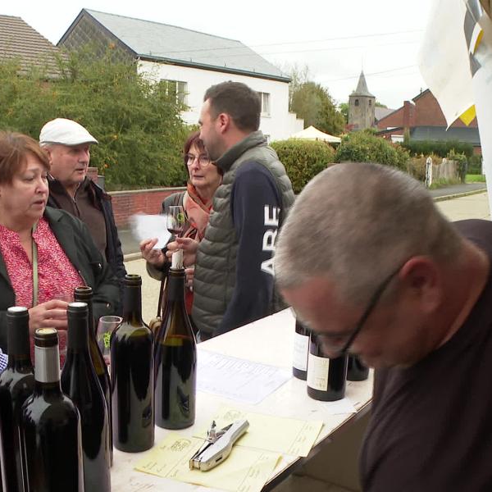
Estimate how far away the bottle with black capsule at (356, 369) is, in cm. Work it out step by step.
Edges: (353, 355), (353, 381)
True size: about 10.1 cm
Size in pixels = 381 - 355 = 26 px
Focal length: about 610 px
Distance from the camera = focal length * true size / size in pixels = 610 * 10.1 / 26 = 237.0 cm
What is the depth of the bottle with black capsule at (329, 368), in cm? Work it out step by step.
Edges: (316, 336), (312, 399)
True size: about 22.3 cm
Size in pixels = sqrt((316 - 312)^2 + (399 - 336)^2) = 63 px
Distance from the camera = focal length * true size / size in pixels = 610 * 22.3 / 63 = 215.9 cm
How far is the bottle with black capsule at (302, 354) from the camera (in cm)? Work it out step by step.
Edges: (302, 325), (298, 379)
True size: about 20.8 cm
Size in pixels = sqrt((302 - 298)^2 + (379 - 325)^2) = 54 px
Distance from the camera = focal length * true size / size in pixels = 610 * 20.8 / 54 = 235.0 cm
